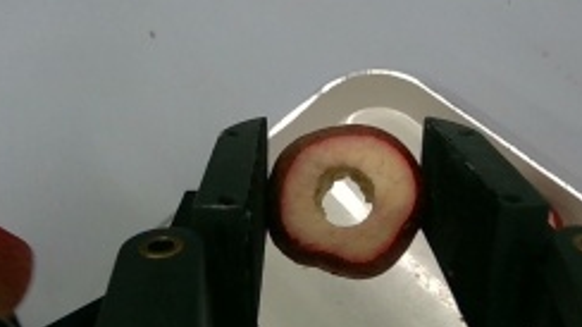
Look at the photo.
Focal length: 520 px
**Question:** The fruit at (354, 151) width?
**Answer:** 2.3 cm

